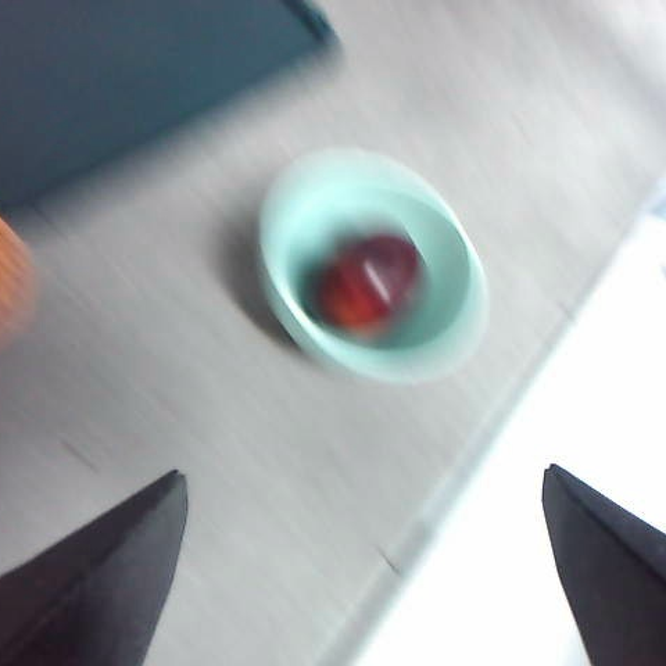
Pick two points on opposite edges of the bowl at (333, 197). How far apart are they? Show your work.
Physical size: about 12.3 cm
Edge pixels: (261, 265), (480, 265)
Apparent size = 480 - 261 = 219 px
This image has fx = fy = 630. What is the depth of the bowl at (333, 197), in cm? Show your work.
Distance = focal length * physical size / apparent size = 630 * 12.3 / 219 = 35.4 cm
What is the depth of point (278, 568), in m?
0.303
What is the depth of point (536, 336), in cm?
42.4
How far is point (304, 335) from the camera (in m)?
0.311
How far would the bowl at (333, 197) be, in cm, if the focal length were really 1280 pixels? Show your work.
Distance = focal length * physical size / apparent size = 1280 * 12.3 / 219 = 71.9 cm
